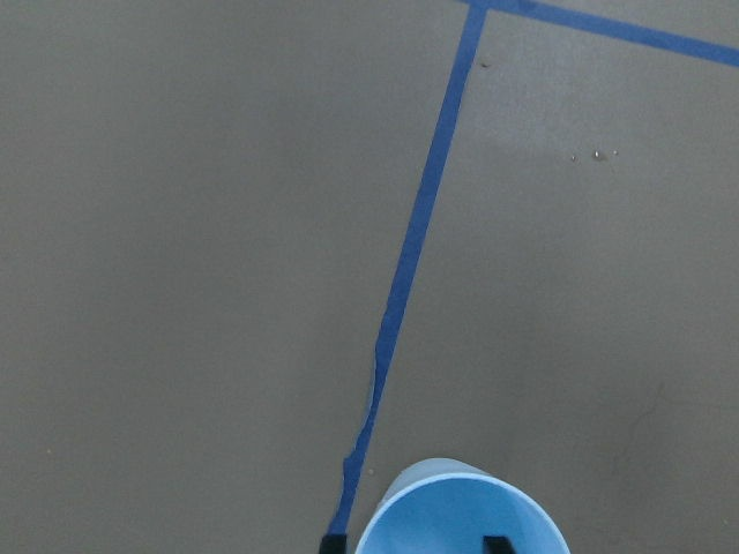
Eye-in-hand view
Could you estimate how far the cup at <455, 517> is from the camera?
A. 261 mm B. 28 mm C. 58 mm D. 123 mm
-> A.
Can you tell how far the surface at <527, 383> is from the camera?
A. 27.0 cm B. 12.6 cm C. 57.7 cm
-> A.
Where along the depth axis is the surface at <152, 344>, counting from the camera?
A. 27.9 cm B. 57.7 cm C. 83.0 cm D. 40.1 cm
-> A.
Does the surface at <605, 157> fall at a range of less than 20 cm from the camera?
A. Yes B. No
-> B.
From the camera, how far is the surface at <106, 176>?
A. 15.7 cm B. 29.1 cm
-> B.
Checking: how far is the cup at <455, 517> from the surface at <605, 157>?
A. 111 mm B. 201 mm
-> B.
